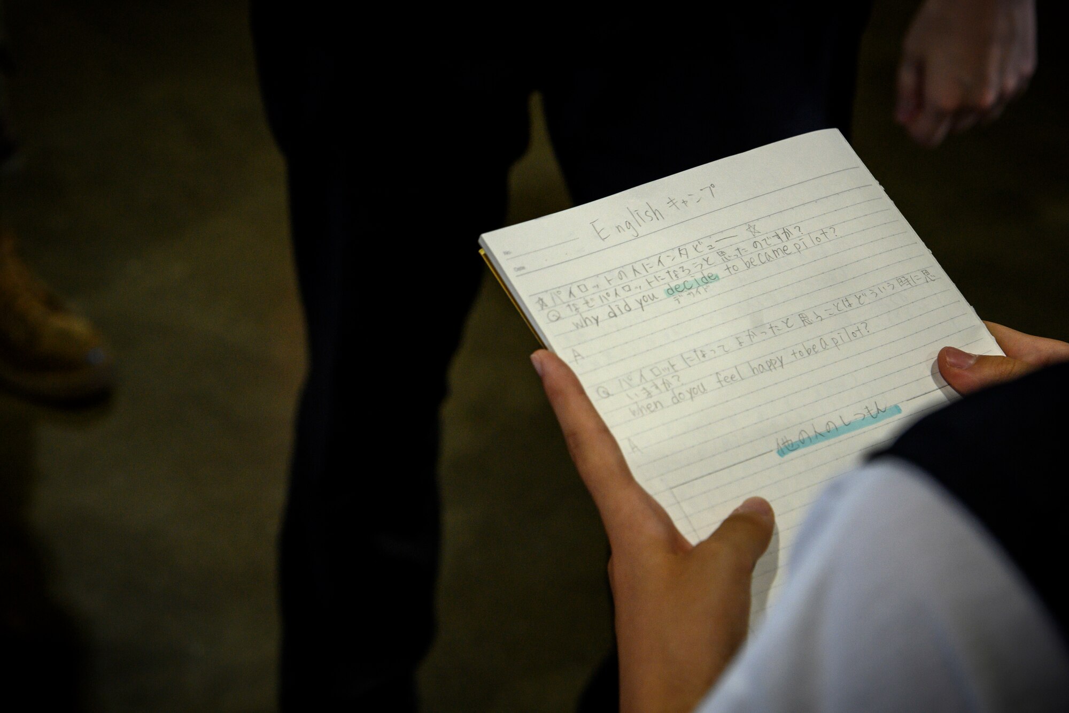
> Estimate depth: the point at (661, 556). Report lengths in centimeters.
38.2 centimeters from the camera.
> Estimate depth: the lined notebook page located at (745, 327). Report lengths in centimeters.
42.6 centimeters from the camera.
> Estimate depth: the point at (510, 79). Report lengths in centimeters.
53.1 centimeters from the camera.
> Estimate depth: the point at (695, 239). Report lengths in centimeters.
44.1 centimeters from the camera.
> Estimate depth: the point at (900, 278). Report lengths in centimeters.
44.1 centimeters from the camera.
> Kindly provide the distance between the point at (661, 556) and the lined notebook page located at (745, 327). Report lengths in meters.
Around 0.092 meters.
